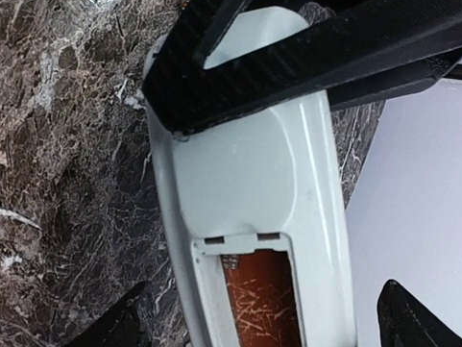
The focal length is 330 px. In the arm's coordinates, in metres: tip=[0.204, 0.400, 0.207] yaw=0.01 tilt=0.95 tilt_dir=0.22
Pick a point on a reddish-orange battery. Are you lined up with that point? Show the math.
Reddish-orange battery: pixel (264, 310)
Spot straight below the gripper: (53, 163)
Gap right in the picture: about -0.011 m (as if seen from straight overhead; perspective puts the point's pixel right of the landing spot)
Gap up in the picture: about 0.009 m (as if seen from straight overhead; perspective puts the point's pixel below the landing spot)
Picture right, in the arm's axes = (cos(yaw), sin(yaw)) = (cos(0.01), sin(0.01)) = (1.000, 0.010)
Picture up, in the arm's axes = (-sin(yaw), cos(yaw)) = (-0.010, 1.000)
Move = gap right * picture right + gap up * picture up = -0.011 * (1.000, 0.010) + 0.009 * (-0.010, 1.000) = (-0.011, 0.009) m
Goal = tip + move = (0.204, 0.400) + (-0.011, 0.009) = (0.193, 0.409) m
Length of the move = sqrt((-0.011)^2 + 0.009^2) = 0.014 m
Lined up (within 0.02 m)? 0.014 < 0.02, so yes
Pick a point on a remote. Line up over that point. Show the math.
Remote: pixel (255, 161)
Spot straight below the gripper: (53, 163)
Gap right in the picture: about -0.008 m (as if seen from straight overhead; perspective puts the point's pixel right of the landing spot)
Gap up in the picture: about 0.049 m
Picture right, in the arm's axes = (cos(yaw), sin(yaw)) = (cos(0.01), sin(0.01)) = (1.000, 0.010)
Picture up, in the arm's axes = (-sin(yaw), cos(yaw)) = (-0.010, 1.000)
Move = gap right * picture right + gap up * picture up = -0.008 * (1.000, 0.010) + 0.049 * (-0.010, 1.000) = (-0.008, 0.049) m
Goal = tip + move = (0.204, 0.400) + (-0.008, 0.049) = (0.196, 0.449) m
Length of the move = sqrt((-0.008)^2 + 0.049^2) = 0.050 m
Lined up before moving (within 0.02 m)? 0.050 >= 0.02, so no
